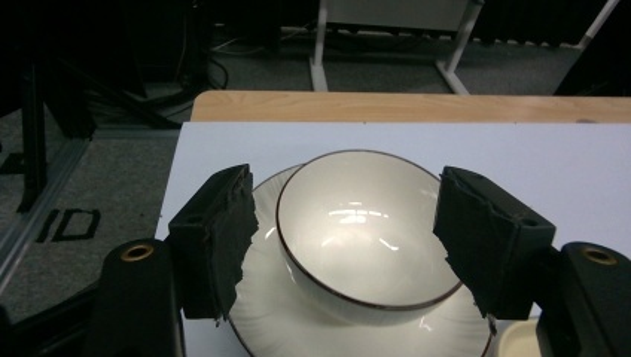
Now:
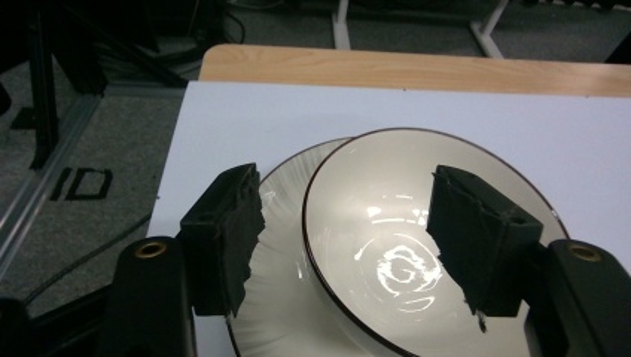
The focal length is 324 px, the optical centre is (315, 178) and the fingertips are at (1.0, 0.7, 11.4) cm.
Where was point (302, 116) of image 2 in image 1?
[279, 147]
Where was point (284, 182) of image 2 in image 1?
[265, 197]
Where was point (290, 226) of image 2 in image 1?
[267, 234]
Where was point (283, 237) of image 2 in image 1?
[261, 246]
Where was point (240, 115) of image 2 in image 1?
[227, 148]
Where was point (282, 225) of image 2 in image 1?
[262, 233]
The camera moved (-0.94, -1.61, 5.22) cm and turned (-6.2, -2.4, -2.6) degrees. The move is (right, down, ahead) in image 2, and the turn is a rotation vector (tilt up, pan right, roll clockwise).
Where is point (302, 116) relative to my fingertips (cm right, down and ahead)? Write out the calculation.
Same point in image 1: (279, 147)
Lens distortion: small
With the camera's turn undone = (279, 147) rotated by (6.2, 2.4, 2.6) degrees = (294, 110)
Disparity in x = 294 − 302 = -8 px, too small to triangulate
Depth by eye ≈ 27.3 cm
Right of the camera = (x − centre x) × depth / focal length = (302 − 315) × 27.3 / 324 = -1.1 cm
Down from the camera = (y − centre y) × depth / focal length = (116 − 178) × 27.3 / 324 = -5.2 cm
From the fingertips = (right, down, depth) − fingertips = (-1.1, -5.2, 27.3) − (1.0, 0.7, 11.4) = (-2.1, -5.9, 15.9) cm
Is that point where the fingertips would close? no
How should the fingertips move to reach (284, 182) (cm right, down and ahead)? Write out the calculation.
Same point in image 1: (265, 197)
Lens distortion: small
With the camera's turn undone = (265, 197) rotated by (6.2, 2.4, 2.6) degrees = (279, 160)
Disparity in y = 160 − 182 = -22 px
Pixels from centre = 160 − 178 = -18 px
Depth = (focal length × move down − pixels from centre × move ahead) / disparity = (324 × (-1.61) − (-18) × 5.22) / (-22) = (-521.64 − (-93.96)) / (-22) = -427.68 / (-22) = 19.4 cm
Right of the camera = (x − centre x) × depth / focal length = (284 − 315) × 19.4 / 324 = -1.9 cm
Down from the camera = (y − centre y) × depth / focal length = (182 − 178) × 19.4 / 324 = 0.2 cm
From the fingertips = (right, down, depth) − fingertips = (-1.9, 0.2, 19.4) − (1.0, 0.7, 11.4) = (-2.9, -0.5, 8.0) cm
Is that point where the fingertips would close? no
